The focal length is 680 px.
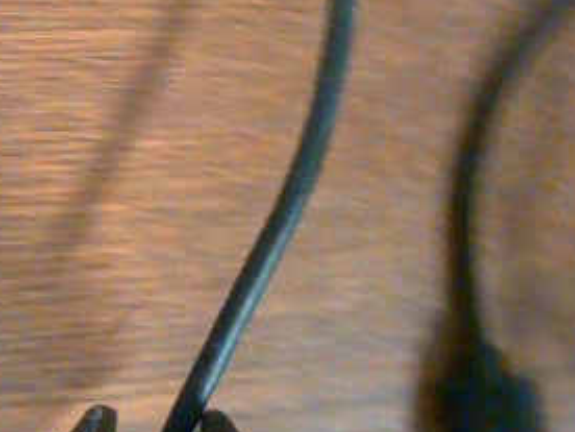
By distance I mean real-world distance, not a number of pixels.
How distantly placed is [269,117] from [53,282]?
0.050 metres

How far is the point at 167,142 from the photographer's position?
0.400ft

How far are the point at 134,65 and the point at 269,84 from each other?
0.084ft

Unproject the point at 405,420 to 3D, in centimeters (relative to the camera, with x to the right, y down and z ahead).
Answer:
(2.1, 3.8, 13.1)

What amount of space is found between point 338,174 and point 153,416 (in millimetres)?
56

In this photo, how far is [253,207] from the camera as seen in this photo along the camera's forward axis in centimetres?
12.6

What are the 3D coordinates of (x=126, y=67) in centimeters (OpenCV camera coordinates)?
(-3.0, -2.7, 12.1)

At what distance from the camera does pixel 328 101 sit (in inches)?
5.14

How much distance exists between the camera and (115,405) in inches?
4.61

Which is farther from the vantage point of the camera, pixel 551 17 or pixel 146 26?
pixel 551 17

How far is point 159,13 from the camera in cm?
12.3

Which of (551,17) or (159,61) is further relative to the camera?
(551,17)

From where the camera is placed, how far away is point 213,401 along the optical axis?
0.122 metres

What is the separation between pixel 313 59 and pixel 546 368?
7.4cm

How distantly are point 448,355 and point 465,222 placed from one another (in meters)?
0.025

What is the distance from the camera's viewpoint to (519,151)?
0.141 meters

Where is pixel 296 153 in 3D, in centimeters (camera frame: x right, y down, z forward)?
(0.1, -1.2, 12.8)

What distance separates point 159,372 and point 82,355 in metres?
0.014

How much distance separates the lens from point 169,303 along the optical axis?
121 mm

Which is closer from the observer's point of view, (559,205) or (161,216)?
(161,216)

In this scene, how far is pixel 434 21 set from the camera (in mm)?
137
